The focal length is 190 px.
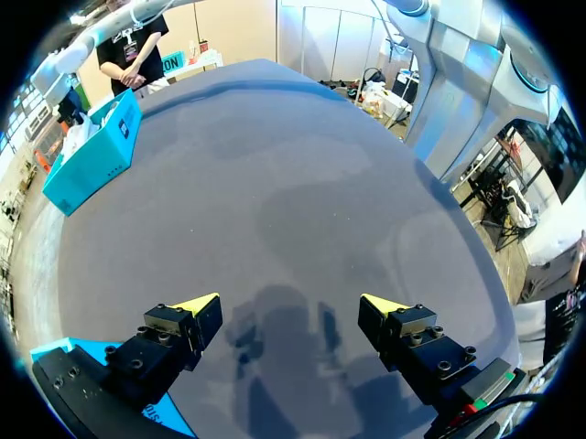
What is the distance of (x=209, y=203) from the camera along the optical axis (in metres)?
0.295

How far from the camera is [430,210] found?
11.82 inches

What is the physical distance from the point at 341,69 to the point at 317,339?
9.538ft

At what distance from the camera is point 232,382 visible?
171mm

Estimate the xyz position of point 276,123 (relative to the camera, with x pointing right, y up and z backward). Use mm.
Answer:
(-35, 232, -405)

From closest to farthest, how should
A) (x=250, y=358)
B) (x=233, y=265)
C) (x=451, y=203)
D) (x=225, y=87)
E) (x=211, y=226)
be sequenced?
(x=250, y=358) < (x=233, y=265) < (x=211, y=226) < (x=451, y=203) < (x=225, y=87)

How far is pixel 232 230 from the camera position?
0.896ft

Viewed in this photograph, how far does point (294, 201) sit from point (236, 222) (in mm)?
94

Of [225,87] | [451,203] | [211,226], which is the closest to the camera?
[211,226]

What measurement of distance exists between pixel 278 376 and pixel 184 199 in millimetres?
307

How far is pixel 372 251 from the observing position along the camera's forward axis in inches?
10.30

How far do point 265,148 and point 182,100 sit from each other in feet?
1.567

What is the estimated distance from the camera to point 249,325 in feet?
0.693

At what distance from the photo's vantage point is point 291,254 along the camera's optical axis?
25.8 cm

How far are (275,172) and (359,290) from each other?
23.3 centimetres

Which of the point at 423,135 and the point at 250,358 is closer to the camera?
the point at 250,358

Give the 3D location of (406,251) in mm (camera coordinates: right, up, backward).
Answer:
(180, -42, -262)

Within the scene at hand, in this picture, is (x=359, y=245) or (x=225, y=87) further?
(x=225, y=87)

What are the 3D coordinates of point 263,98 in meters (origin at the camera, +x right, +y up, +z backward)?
(-0.083, 0.370, -0.478)

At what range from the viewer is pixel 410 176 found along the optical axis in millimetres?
339

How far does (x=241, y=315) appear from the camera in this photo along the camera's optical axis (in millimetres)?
216

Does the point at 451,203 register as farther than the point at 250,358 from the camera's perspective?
Yes

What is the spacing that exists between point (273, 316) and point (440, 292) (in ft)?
0.858
